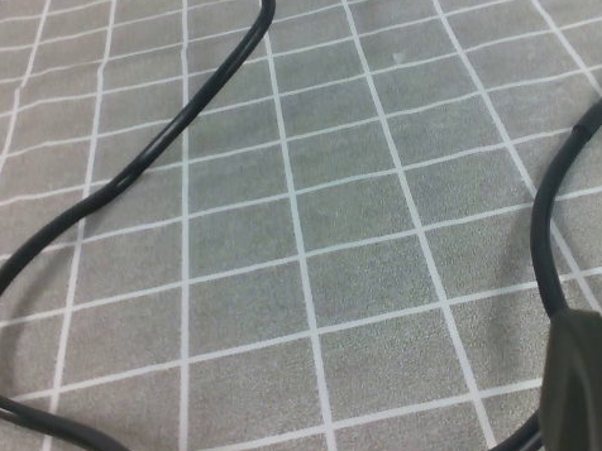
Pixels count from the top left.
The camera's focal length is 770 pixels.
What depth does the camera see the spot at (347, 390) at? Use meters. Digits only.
0.257
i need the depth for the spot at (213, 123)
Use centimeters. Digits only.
37.4
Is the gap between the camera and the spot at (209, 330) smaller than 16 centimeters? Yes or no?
no
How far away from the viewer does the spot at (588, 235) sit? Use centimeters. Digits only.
27.5
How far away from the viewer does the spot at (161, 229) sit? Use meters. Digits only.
0.333
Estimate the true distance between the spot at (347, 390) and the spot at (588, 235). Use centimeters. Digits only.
10.3
